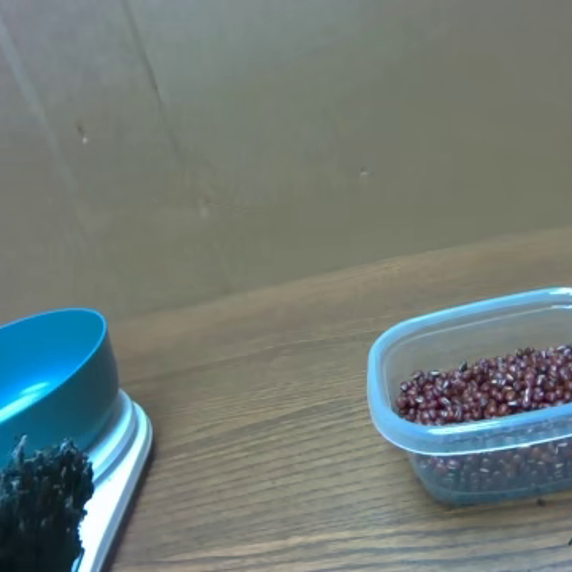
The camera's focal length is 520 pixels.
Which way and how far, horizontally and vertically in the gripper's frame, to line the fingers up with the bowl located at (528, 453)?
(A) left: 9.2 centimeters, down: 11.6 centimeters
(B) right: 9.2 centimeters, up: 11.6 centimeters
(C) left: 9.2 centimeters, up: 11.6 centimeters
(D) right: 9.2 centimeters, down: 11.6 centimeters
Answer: D
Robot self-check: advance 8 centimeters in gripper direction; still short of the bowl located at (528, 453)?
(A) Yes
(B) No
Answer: A
